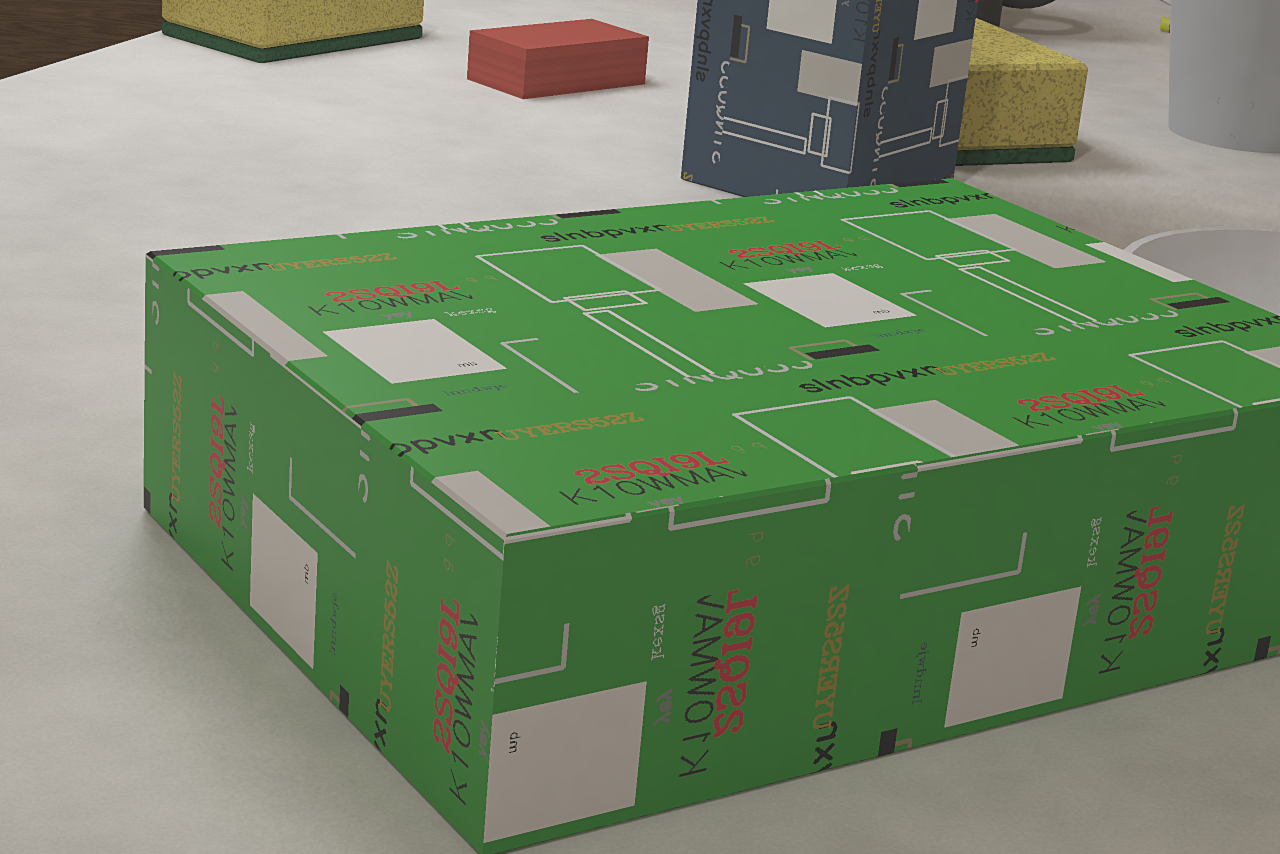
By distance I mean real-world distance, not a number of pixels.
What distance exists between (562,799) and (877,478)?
8.3 centimetres

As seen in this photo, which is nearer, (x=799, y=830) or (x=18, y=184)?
(x=799, y=830)

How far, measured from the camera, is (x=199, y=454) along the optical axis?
0.504 meters

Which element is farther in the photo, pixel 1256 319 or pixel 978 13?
pixel 978 13

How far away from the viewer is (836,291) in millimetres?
531

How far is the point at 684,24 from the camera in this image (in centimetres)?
111.7

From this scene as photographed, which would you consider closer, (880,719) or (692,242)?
(880,719)

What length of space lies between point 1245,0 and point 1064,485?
1.776 ft

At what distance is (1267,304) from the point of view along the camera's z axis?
0.748 meters

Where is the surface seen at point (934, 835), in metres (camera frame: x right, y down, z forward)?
(0.055, 0.076, 0.433)

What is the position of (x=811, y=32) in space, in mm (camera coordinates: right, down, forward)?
(59, -136, 801)

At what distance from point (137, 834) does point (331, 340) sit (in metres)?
0.112

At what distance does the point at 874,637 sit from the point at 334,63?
1.943 ft

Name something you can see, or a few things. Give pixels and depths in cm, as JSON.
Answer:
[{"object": "block", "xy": [557, 58], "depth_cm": 95.2}]

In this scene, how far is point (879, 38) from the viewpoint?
796 mm

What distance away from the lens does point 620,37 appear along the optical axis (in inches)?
38.42

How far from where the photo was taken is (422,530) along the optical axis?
0.415 metres

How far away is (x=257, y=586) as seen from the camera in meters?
0.485
